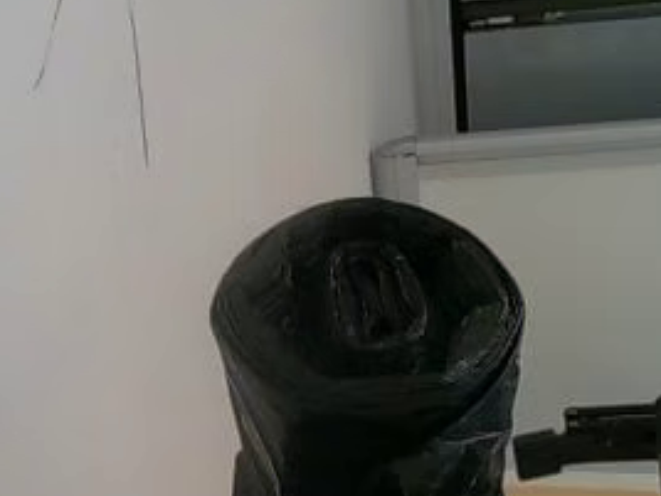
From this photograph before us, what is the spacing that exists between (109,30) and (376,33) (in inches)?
28.20

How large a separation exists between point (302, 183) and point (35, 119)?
408mm

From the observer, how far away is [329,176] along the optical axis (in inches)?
32.14

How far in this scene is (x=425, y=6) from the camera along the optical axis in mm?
1318

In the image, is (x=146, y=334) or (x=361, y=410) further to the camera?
(x=146, y=334)

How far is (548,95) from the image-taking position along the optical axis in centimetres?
138.8

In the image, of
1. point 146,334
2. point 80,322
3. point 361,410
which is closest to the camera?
point 361,410

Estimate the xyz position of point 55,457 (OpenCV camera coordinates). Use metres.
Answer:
(-0.096, 0.073, 0.333)

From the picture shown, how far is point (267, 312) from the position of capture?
14.1cm

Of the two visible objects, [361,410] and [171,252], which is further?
[171,252]

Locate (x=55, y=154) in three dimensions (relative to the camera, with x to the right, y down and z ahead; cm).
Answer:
(-9.3, -3.1, 33.7)

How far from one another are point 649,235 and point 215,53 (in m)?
0.587

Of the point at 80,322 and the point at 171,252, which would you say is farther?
the point at 171,252

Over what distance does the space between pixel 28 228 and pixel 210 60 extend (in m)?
0.213

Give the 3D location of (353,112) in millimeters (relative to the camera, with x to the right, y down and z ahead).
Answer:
(22, -124, 936)

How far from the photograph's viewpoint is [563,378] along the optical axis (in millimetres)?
1009

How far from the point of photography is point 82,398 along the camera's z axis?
0.358 metres

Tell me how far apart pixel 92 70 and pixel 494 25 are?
1.083m

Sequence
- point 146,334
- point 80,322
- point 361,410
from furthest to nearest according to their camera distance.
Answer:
point 146,334 → point 80,322 → point 361,410

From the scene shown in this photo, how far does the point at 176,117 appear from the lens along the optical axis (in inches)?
18.08

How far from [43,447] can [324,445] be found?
220 millimetres

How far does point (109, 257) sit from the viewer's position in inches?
15.28

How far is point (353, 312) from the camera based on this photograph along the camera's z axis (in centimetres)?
14.2
